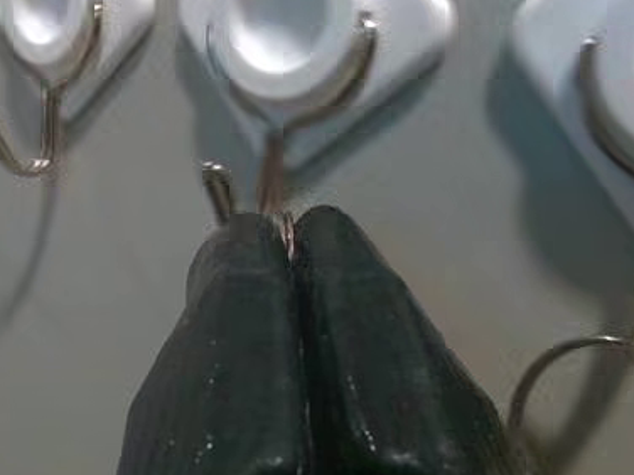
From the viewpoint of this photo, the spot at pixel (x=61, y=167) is 16.1 centimeters away.
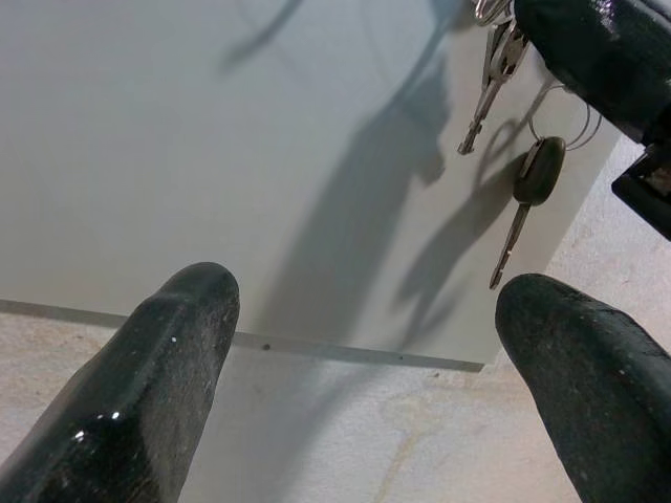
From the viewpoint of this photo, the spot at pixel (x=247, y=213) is 17.9 centimeters away.
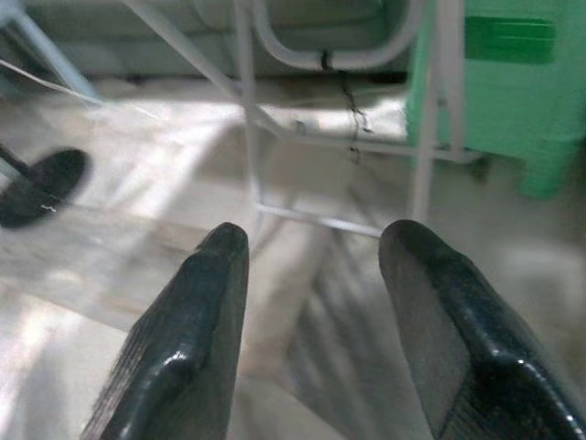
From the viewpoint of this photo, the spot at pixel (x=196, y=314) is 6.0 centimeters away.
